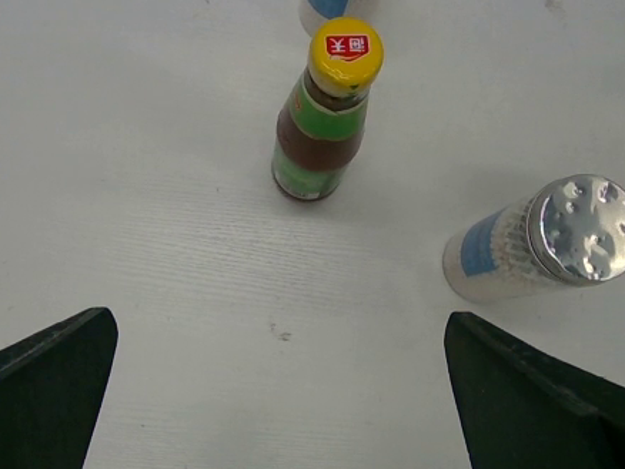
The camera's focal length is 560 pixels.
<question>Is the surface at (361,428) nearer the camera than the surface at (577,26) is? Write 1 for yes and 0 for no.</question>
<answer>1</answer>
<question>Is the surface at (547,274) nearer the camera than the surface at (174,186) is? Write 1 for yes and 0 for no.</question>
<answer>1</answer>
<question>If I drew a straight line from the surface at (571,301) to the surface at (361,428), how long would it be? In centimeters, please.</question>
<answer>I'd say 18.9 centimeters.</answer>
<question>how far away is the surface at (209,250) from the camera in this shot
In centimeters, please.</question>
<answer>Close to 40.8 centimeters.</answer>
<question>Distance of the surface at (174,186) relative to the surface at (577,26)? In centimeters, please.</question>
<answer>I'd say 35.6 centimeters.</answer>
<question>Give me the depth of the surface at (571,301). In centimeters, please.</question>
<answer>The depth is 42.9 centimeters.</answer>
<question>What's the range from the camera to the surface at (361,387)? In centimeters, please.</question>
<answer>I'd say 40.1 centimeters.</answer>
